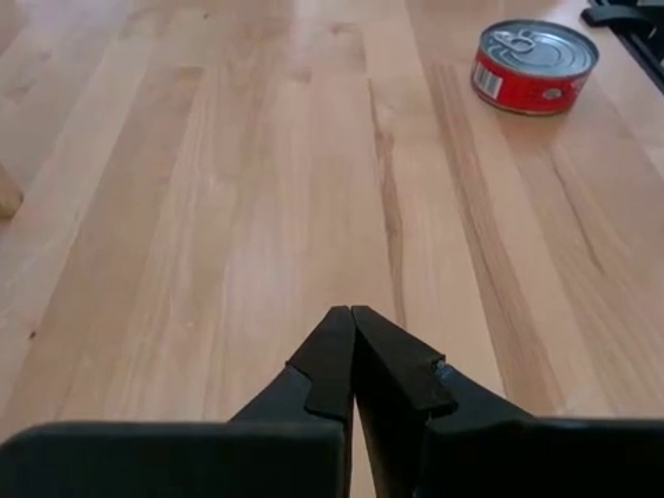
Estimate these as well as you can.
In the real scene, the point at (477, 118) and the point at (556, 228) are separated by 112mm, point to point.
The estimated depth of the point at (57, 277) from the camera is 243mm.
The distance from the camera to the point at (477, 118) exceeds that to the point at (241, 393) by 137mm.
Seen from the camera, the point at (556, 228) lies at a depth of 279mm.
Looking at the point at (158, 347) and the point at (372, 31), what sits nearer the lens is the point at (158, 347).
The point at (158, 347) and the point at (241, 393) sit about 50mm from each other.
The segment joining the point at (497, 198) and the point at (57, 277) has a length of 270mm.
